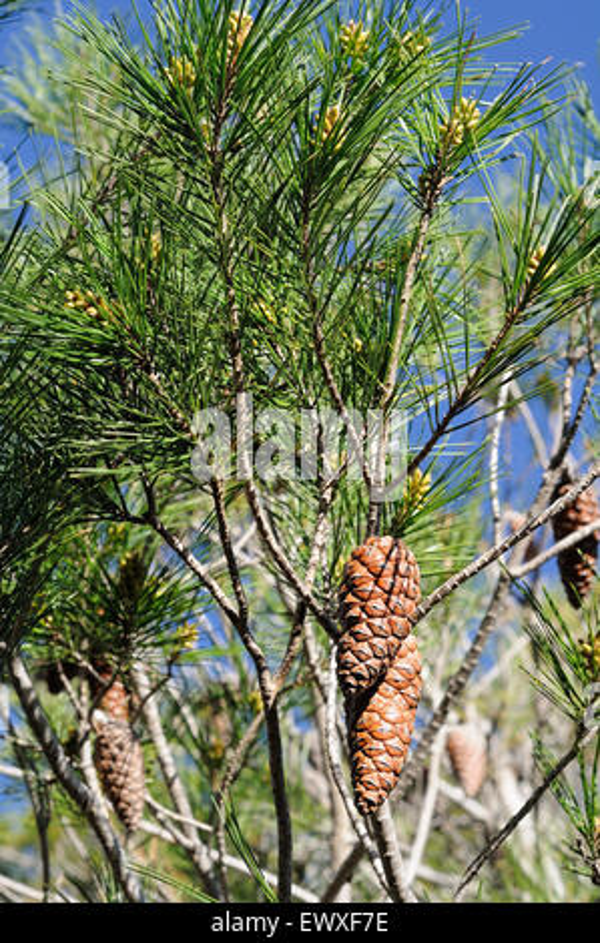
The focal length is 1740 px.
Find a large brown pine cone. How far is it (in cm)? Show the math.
Pixel: (384, 727)
Endpoints: (362, 813), (410, 637)
Span in pixels = sqrt((410 - 362)^2 + (813 - 637)^2) = 182 px
Real span: about 8.5 cm
Depth = focal length * real span / span in pixels = 1740 * 8.5 / 182 = 81.3 cm
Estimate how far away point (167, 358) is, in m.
0.85
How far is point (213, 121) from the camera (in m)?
0.83
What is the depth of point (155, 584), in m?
1.07
